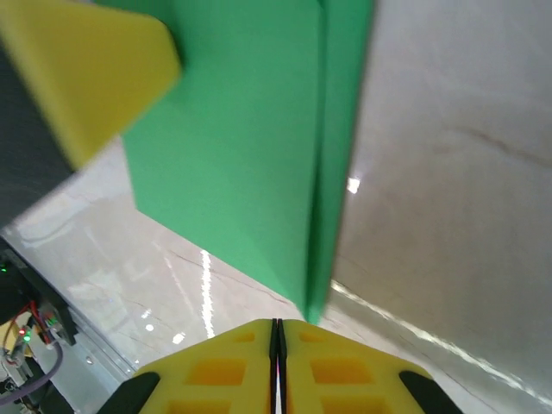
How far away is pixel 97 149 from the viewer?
0.245ft

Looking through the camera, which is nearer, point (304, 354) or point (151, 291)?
point (304, 354)

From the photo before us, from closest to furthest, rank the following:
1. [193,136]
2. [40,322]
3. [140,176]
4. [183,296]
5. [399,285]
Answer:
[399,285], [193,136], [140,176], [183,296], [40,322]

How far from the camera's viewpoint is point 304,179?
0.085m

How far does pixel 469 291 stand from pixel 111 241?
174mm

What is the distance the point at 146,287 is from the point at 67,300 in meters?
0.202

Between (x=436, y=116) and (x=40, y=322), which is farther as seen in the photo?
(x=40, y=322)

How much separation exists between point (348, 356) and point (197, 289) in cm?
9.3

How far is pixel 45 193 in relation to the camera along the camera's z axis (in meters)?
0.075

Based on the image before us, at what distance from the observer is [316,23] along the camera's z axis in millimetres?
67

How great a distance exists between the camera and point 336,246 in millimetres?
88

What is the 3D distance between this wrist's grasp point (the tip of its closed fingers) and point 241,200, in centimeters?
4.1

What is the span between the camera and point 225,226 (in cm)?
11.4

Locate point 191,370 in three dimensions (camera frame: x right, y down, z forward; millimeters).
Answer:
(-16, 31, 65)

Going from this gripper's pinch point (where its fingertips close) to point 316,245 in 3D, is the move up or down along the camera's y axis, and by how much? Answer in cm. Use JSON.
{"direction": "up", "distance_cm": 2.5}

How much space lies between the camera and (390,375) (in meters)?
0.060

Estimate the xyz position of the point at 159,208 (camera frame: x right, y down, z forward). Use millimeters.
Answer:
(-46, 0, 138)

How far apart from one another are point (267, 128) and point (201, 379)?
0.194 ft

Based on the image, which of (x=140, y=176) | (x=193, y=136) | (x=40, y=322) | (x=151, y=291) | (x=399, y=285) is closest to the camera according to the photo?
(x=399, y=285)

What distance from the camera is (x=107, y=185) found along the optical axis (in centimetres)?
15.9

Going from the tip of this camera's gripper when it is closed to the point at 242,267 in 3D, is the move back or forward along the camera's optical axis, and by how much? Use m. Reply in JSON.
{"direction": "forward", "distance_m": 0.026}

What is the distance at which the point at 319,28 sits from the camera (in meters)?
0.067

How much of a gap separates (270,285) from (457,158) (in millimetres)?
71

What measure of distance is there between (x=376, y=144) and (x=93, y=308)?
283 mm

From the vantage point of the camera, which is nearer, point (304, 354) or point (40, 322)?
point (304, 354)

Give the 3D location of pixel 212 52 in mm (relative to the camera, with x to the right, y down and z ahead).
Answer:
(-15, -40, 86)

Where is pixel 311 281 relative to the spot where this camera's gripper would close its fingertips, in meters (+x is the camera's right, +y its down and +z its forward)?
(0.010, -0.014, 0.007)
